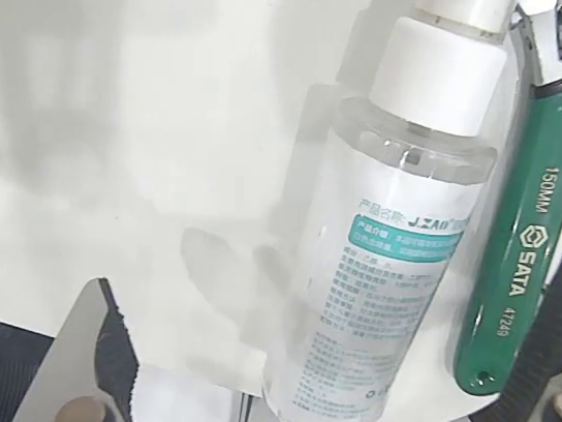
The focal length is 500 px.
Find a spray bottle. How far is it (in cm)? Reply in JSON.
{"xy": [404, 172], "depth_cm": 10.5}
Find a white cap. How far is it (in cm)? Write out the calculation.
Location: (436, 77)
Edge pixels: (382, 55), (491, 95)
Apparent size = √((491 - 382)² + (95 - 55)²) = 116 px
Real size ≈ 2.5 cm
Depth = focal length · real size / apparent size = 500 · 2.5 / 116 = 10.8 cm
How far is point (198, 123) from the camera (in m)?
0.14
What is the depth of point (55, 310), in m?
0.18
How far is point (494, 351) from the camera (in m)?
0.16
